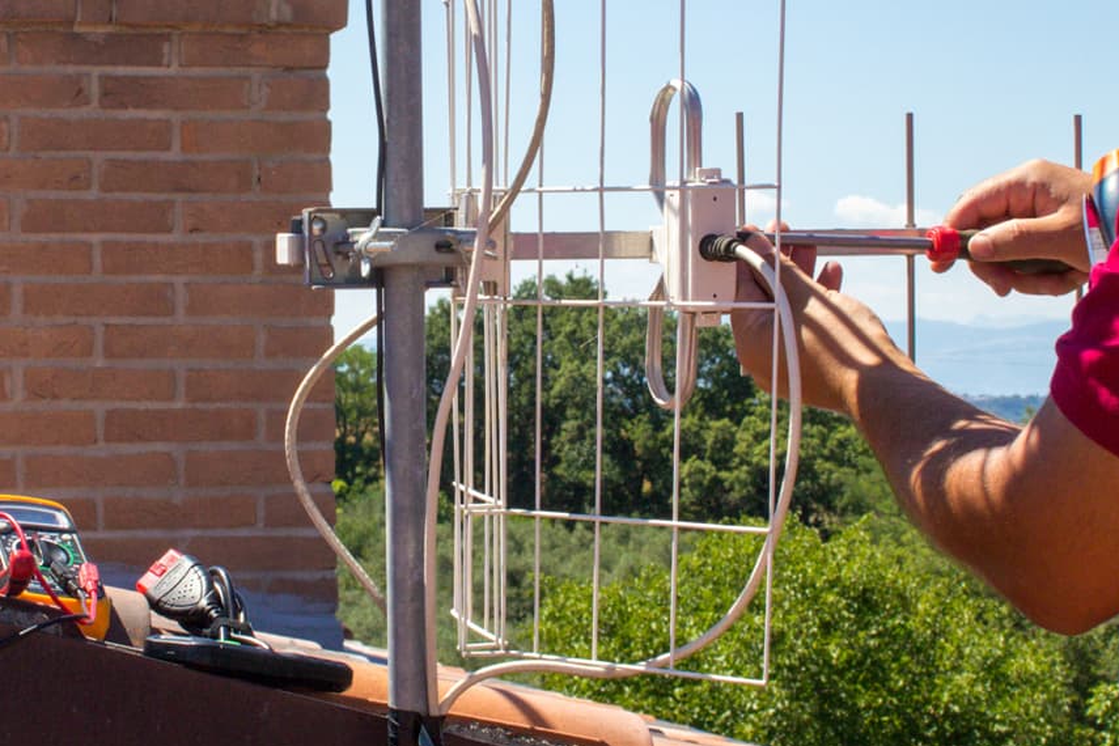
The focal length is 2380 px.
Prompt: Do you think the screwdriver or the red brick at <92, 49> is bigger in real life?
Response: the screwdriver

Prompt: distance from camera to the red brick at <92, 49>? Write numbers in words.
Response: three hundred fifty-one centimetres

